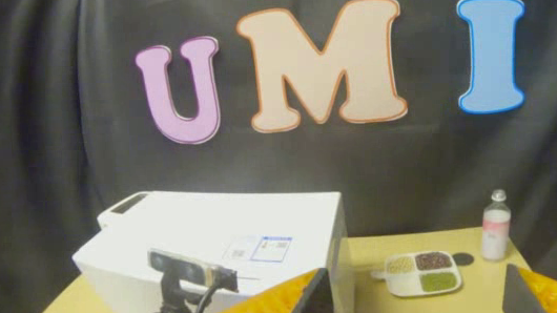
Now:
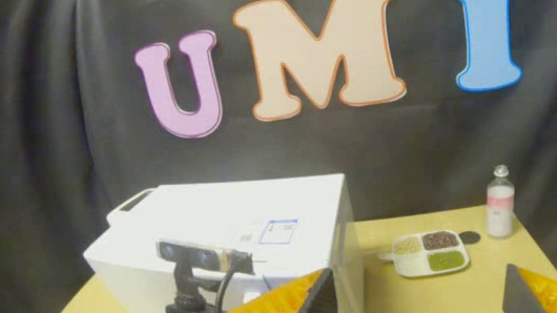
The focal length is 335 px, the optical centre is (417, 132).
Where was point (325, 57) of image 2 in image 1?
[327, 71]
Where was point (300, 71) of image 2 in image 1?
[300, 85]
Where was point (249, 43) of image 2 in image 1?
[251, 52]
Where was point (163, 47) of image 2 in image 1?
[164, 51]
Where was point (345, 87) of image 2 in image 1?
[345, 103]
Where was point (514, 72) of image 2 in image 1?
[517, 96]
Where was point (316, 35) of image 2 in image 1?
[320, 48]
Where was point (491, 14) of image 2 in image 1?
[497, 36]
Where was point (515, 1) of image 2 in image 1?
[522, 24]
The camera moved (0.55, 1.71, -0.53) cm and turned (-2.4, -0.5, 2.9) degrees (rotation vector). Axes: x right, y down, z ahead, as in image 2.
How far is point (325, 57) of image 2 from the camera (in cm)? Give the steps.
Match in image 1: (327, 71)
Lens distortion: too large to triangulate
Estimated depth ≈ 67.6 cm
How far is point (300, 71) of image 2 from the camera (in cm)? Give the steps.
Match in image 1: (300, 85)
Lens distortion: too large to triangulate
Estimated depth ≈ 68.2 cm
